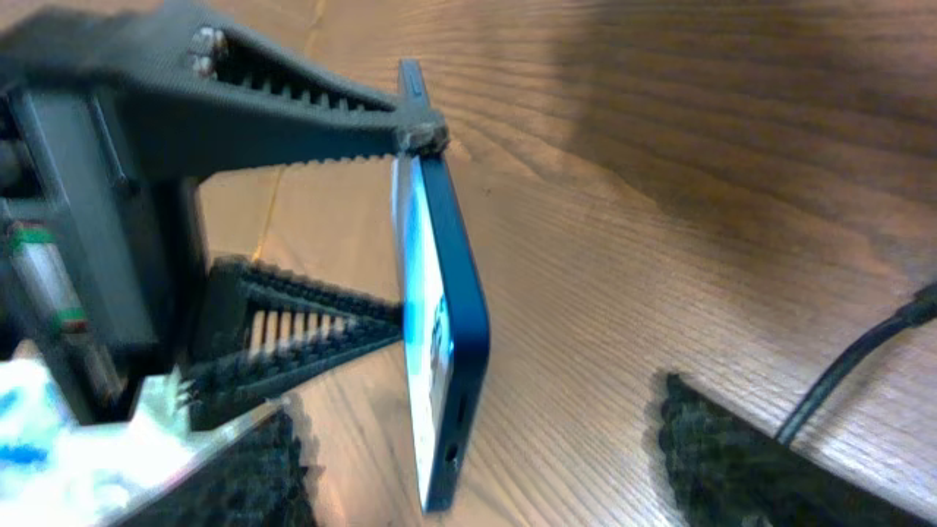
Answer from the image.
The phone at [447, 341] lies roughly 0.024 m from the fingertips.
